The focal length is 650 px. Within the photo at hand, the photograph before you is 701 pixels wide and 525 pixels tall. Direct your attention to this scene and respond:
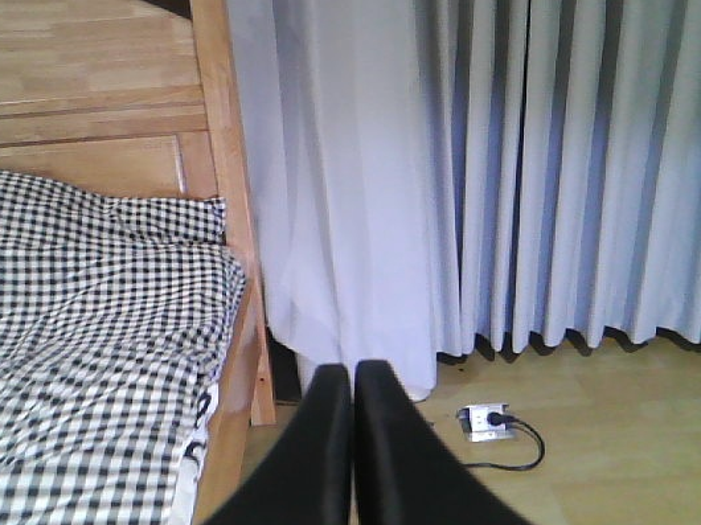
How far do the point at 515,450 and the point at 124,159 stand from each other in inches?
41.23

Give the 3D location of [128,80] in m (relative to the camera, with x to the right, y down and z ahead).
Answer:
(-0.430, -0.355, 1.274)

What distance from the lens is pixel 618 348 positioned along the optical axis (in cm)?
183.0

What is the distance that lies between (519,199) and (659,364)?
1.961 ft

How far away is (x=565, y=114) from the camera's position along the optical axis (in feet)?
5.05

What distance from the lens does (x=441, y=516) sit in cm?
7.2

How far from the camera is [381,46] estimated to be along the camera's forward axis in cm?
138.0

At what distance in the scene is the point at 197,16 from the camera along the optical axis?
47.80 inches

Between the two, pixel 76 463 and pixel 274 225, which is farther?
pixel 274 225

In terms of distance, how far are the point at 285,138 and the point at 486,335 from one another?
780 millimetres

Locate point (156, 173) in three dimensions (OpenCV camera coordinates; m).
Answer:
(-0.397, -0.182, 1.347)

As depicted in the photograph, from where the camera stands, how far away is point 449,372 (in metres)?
1.73

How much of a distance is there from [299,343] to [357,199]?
0.37 meters

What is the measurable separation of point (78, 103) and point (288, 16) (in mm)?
456

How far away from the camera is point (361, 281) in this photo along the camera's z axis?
143.0 centimetres

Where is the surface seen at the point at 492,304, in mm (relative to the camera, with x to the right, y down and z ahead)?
(374, 111, 1735)

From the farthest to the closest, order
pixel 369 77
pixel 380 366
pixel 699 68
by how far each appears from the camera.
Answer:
pixel 699 68
pixel 369 77
pixel 380 366

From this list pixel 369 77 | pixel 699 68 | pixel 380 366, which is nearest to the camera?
pixel 380 366

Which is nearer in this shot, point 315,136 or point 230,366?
point 230,366

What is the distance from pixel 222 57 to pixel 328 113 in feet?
0.81

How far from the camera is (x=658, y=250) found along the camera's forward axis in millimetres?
1685

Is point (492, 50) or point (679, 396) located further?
point (679, 396)

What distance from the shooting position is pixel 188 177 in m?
1.35
